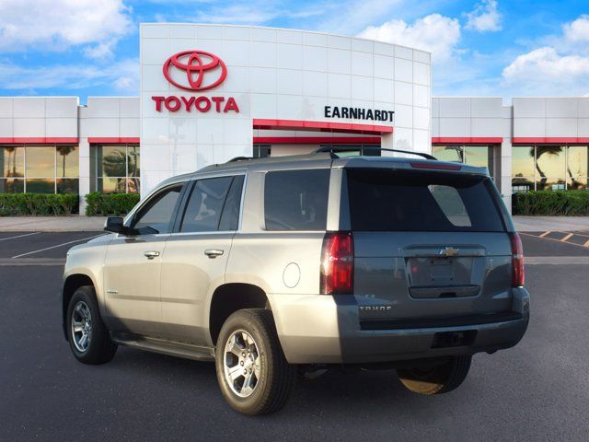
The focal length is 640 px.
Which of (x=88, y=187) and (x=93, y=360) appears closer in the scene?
(x=93, y=360)

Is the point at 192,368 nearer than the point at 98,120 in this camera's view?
Yes

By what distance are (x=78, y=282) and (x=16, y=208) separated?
3068cm

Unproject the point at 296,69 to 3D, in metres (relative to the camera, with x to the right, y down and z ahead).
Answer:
(0.10, -6.51, 27.64)

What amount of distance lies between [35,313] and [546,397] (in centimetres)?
663

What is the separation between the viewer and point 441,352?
13.8 ft

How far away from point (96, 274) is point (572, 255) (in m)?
14.0

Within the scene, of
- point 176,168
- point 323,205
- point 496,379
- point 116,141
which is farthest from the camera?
point 116,141

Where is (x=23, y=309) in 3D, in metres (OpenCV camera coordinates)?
(-3.80, 1.25, 9.01)

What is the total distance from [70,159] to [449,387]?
36173 mm

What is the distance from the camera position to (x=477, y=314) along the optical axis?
443 cm

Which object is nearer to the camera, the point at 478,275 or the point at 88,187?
the point at 478,275

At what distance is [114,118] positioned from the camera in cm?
3669

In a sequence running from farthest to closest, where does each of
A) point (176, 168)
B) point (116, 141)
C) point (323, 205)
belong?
point (116, 141), point (176, 168), point (323, 205)

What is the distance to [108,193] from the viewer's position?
3750cm

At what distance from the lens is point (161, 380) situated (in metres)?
5.51

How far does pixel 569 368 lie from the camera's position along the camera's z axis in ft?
19.3

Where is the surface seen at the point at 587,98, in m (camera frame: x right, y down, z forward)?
(16.94, -7.10, 37.12)

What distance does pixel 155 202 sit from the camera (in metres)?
5.83

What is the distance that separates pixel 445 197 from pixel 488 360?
2435mm

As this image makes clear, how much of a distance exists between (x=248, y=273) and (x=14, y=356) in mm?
3236

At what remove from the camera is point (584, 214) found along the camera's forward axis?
115 ft

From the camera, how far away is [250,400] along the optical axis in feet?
14.5
